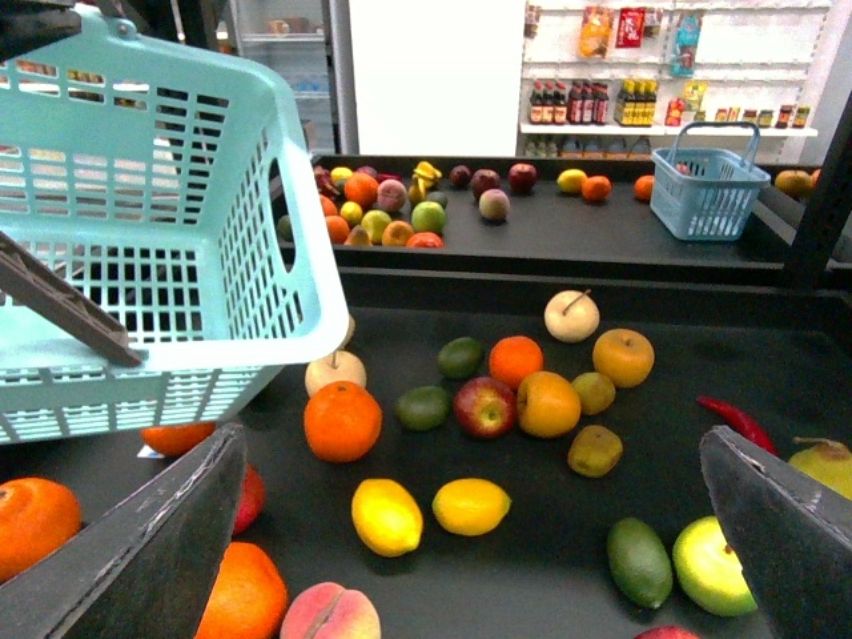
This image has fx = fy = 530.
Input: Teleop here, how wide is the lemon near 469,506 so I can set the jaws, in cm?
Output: Approximately 8.2 cm.
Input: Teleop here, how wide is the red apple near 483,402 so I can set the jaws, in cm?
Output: Approximately 8.0 cm.
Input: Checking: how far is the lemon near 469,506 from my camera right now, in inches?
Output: The depth is 21.9 in.
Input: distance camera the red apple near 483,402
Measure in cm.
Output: It's 67.1 cm away.
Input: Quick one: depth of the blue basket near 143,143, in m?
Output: Around 0.463 m.
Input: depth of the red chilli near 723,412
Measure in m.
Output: I'd say 0.723 m.
